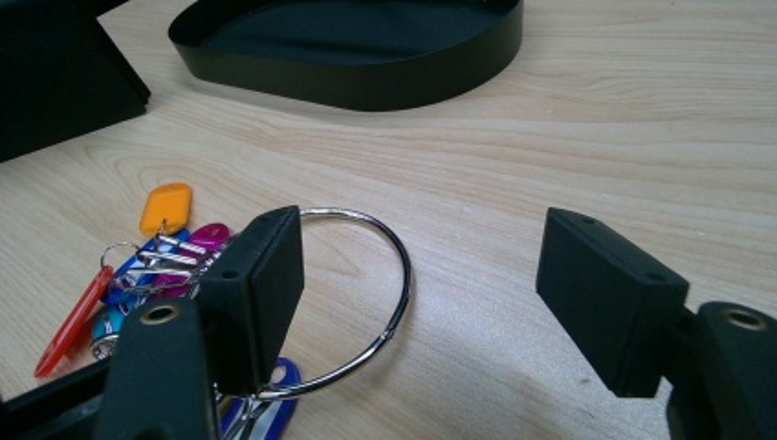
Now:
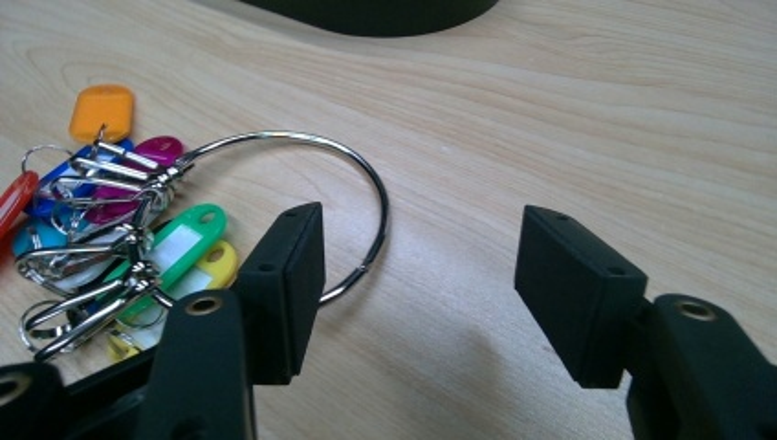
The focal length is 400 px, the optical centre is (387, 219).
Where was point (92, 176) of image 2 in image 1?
[154, 266]
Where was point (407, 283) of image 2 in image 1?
[432, 347]
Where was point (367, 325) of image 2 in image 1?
[394, 392]
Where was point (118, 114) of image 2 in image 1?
[178, 208]
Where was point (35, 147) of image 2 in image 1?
[112, 244]
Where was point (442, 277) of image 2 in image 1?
[467, 339]
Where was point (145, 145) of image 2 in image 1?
[198, 233]
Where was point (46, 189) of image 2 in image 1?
[118, 280]
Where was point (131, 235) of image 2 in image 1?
hidden
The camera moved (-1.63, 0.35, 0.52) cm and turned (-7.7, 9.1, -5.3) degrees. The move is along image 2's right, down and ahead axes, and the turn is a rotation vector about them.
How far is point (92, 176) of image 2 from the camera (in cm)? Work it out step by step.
Same point in image 1: (154, 266)
Lens distortion: small
Corrected for the turn = (154, 266) rotated by (7.7, -9.1, 5.3) degrees = (59, 187)
Shift in x = 59 − 92 = -33 px
Pixels from centre = 59 − 387 = -328 px
Depth = (focal length × move right − pixels from centre × move ahead) ÷ shift = (400 × (-1.63) − (-328) × 0.52) ÷ (-33) = (-652 − (-170.56)) ÷ (-33) = -481.44 ÷ (-33) = 14.6 cm
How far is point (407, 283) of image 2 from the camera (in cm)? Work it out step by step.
Same point in image 1: (432, 347)
Lens distortion: small
Corrected for the turn = (432, 347) rotated by (7.7, -9.1, 5.3) degrees = (359, 290)
Shift in x = 359 − 407 = -48 px
Pixels from centre = 359 − 387 = -28 px
Depth = (focal length × move right − pixels from centre × move ahead) ÷ shift = (400 × (-1.63) − (-28) × 0.52) ÷ (-48) = (-652 − (-14.56)) ÷ (-48) = -637.44 ÷ (-48) = 13.3 cm
